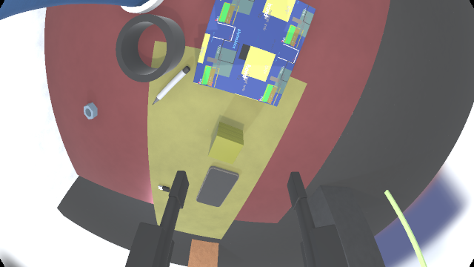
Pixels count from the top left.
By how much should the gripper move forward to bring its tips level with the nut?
14.6 cm
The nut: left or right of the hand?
Left
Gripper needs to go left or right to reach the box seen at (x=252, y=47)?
Right
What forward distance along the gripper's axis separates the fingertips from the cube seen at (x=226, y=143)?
11.5 cm
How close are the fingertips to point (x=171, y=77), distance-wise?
20.3 cm
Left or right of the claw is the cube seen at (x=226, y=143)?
Left
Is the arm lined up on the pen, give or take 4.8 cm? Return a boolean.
False
